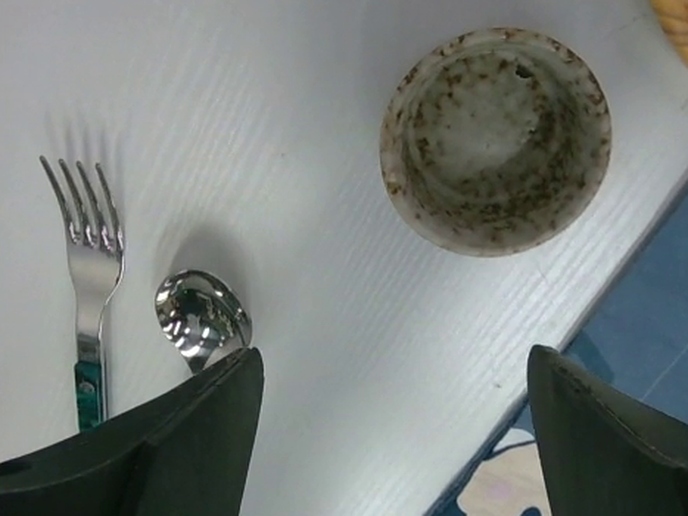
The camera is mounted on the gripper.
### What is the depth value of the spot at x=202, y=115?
8.9 inches

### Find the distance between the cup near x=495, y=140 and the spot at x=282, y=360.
5.4 inches

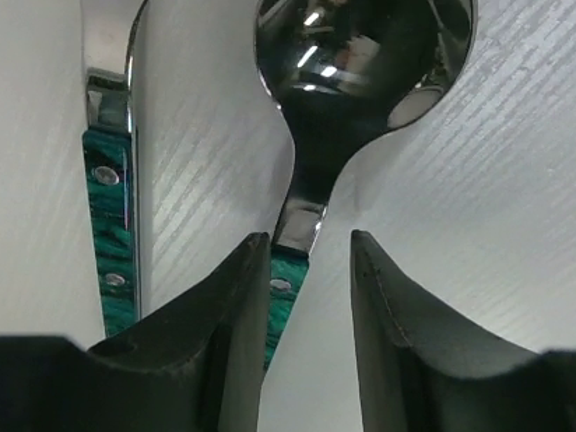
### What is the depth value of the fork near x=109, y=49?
4.8 inches

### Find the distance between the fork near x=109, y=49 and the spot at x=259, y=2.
1.4 inches

